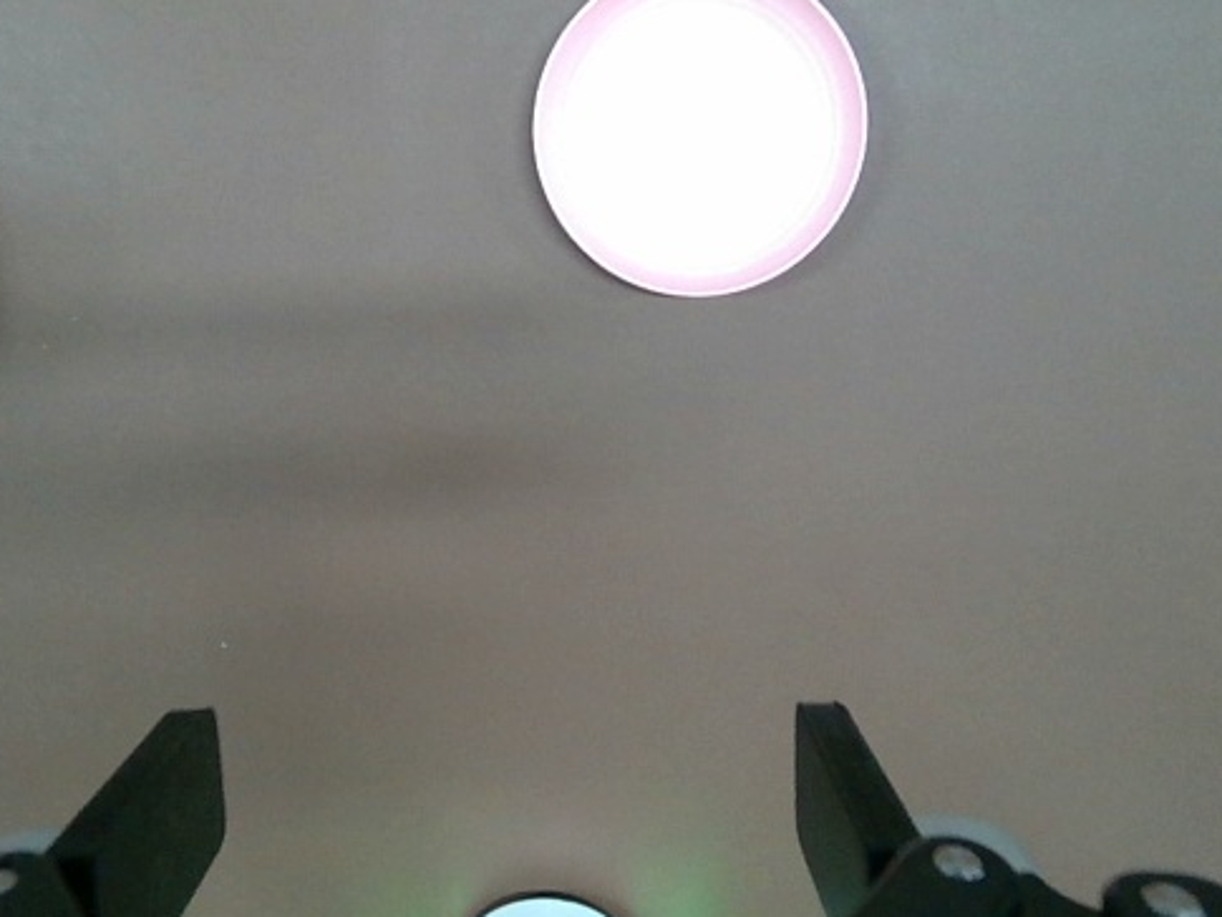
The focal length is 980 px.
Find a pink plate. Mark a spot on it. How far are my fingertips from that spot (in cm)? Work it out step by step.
Where the fingertips would meet: pixel (508, 721), depth ≈ 16.4 cm
Pink plate: pixel (699, 109), depth ≈ 58.5 cm
Forward = object depth - fingertip depth = 58.5 - 16.4 = 42.1 cm
Right of the fingertips ≈ 8.7 cm
Down from the fingertips ≈ -21.4 cm
Distance = √(forward² + right² + down²) = √(42.1² + 8.7² + (-21.4)²) = 48.0 cm
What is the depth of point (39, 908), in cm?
9.8
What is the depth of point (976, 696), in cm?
67.0
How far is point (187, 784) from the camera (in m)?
0.14
